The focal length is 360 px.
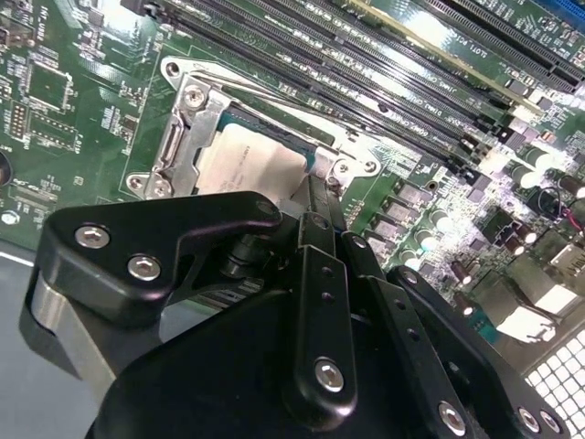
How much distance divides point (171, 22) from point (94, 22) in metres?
0.031

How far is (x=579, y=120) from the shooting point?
157 mm

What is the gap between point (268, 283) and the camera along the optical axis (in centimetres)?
11.0

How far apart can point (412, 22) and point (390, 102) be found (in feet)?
0.101

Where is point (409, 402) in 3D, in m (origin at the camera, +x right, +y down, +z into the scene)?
(0.023, 0.035, 0.069)

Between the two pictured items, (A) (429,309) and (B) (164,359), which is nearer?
(B) (164,359)

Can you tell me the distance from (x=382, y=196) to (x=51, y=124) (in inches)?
6.08

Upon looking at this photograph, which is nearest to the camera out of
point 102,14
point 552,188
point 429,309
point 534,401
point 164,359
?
point 164,359

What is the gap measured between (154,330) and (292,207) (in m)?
0.071

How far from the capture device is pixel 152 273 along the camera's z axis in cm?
6.9

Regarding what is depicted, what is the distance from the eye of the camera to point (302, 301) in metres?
0.078

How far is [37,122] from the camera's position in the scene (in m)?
0.158

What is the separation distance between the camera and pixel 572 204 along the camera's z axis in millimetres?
171

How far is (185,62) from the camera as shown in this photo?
0.145 m

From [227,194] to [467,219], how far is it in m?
0.130

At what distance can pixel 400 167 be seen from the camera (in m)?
0.168

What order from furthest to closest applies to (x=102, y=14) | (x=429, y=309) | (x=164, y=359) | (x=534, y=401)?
(x=102, y=14)
(x=429, y=309)
(x=534, y=401)
(x=164, y=359)

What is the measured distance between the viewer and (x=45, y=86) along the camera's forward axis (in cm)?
15.1

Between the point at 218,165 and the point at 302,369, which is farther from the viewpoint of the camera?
the point at 218,165

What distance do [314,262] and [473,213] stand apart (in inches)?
4.81

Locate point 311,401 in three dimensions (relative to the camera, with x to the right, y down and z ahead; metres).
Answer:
(0.003, 0.030, 0.058)

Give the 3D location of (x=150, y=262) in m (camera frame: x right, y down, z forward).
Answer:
(-0.028, 0.009, 0.071)
